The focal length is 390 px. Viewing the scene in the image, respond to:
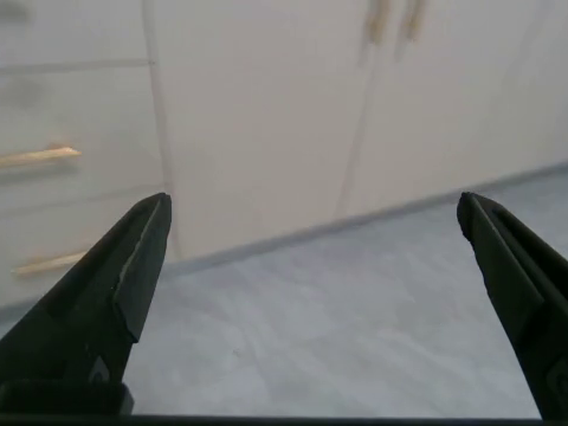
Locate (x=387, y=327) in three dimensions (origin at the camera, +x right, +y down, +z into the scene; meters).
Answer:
(0.262, 0.289, 0.971)

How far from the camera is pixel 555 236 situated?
1278 mm

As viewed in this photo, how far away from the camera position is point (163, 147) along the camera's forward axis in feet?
2.296

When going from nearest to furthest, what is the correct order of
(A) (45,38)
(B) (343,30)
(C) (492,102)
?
1. (A) (45,38)
2. (B) (343,30)
3. (C) (492,102)

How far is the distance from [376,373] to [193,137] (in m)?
0.663

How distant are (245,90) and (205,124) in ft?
0.318

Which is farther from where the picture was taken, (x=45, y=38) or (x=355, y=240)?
(x=355, y=240)

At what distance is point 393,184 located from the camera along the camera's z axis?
1082 mm

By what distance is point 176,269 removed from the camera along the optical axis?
3.134 feet

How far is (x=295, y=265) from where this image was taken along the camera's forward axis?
104.4 cm

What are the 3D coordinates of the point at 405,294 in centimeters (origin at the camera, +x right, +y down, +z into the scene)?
(32.8, 22.0, 104.0)

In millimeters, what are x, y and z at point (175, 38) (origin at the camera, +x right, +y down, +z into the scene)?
(-166, -267, 587)

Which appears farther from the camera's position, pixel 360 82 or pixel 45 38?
pixel 360 82

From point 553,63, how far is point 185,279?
1.113 metres

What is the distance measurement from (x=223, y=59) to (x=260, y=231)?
18.12 inches

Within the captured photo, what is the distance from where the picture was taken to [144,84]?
60.9 centimetres

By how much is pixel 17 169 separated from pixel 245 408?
61.5 centimetres

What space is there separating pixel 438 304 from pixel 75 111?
95.1 cm

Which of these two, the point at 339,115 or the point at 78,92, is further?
the point at 339,115

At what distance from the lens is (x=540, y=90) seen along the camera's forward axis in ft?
3.490

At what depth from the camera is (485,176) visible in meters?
1.283

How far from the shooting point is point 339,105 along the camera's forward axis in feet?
2.686

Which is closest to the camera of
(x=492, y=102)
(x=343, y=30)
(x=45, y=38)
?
(x=45, y=38)
